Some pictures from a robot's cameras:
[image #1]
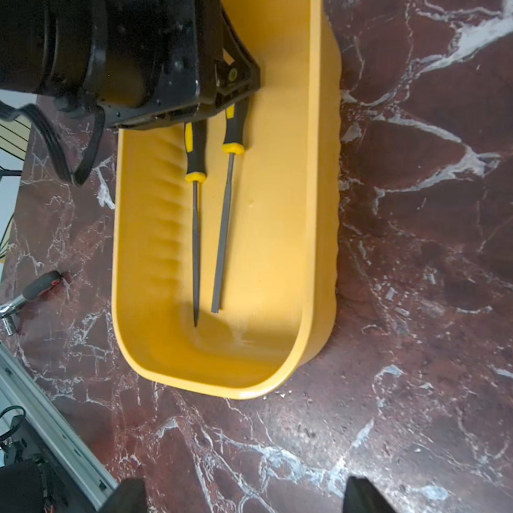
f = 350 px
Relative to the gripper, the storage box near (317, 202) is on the right.
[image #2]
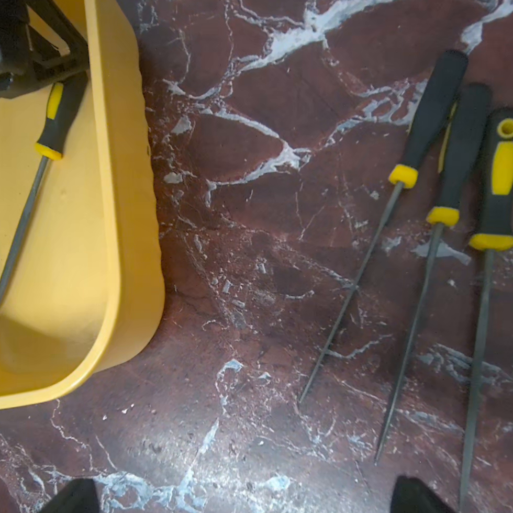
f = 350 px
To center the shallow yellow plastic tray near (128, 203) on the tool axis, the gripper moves 2.3 in left and 1.9 in up.
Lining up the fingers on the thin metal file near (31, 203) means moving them 6.0 in left and 1.2 in up.
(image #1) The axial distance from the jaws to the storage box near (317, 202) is 4.4 in.
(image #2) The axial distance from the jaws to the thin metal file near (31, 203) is 7.3 in.
